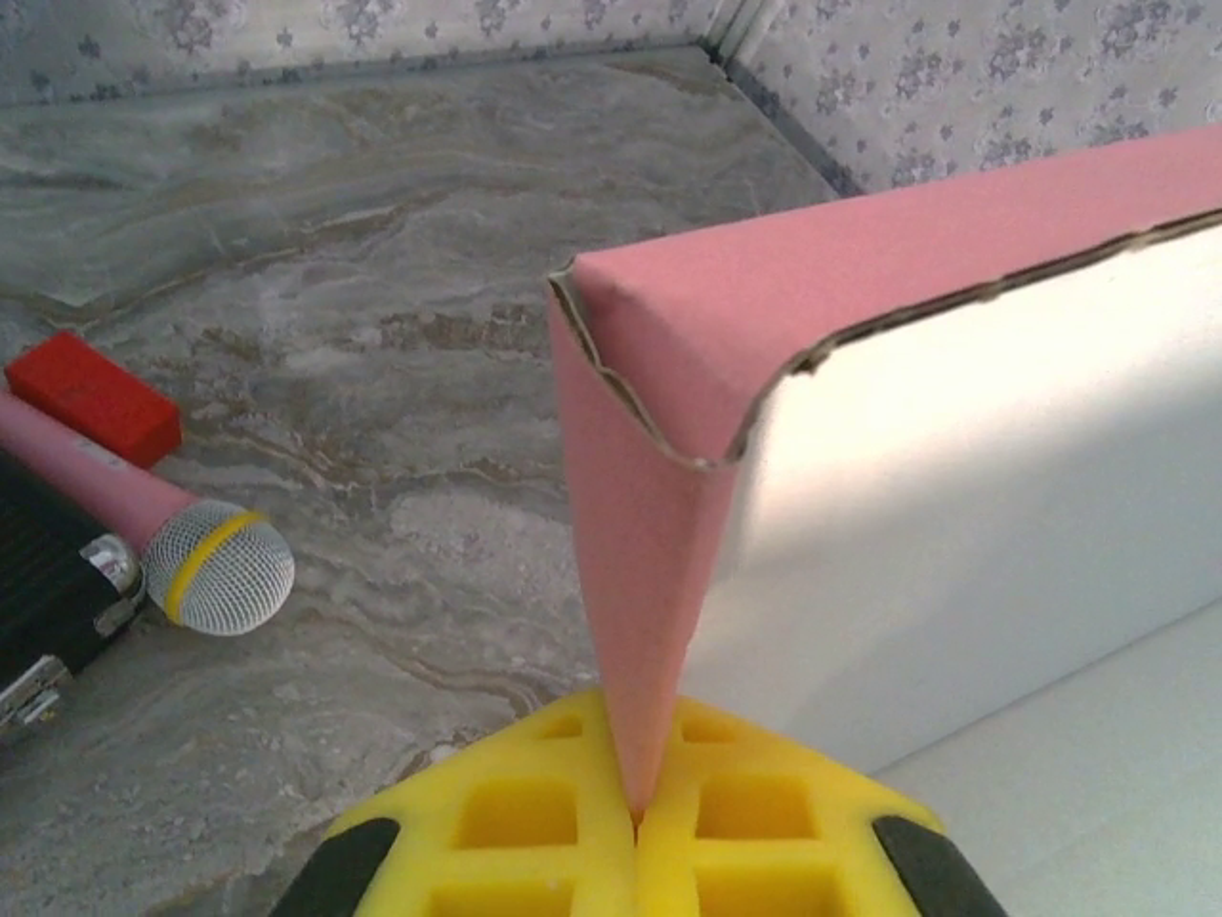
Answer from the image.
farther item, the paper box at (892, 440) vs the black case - the black case
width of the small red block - 0.03 m
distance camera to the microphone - 0.28 m
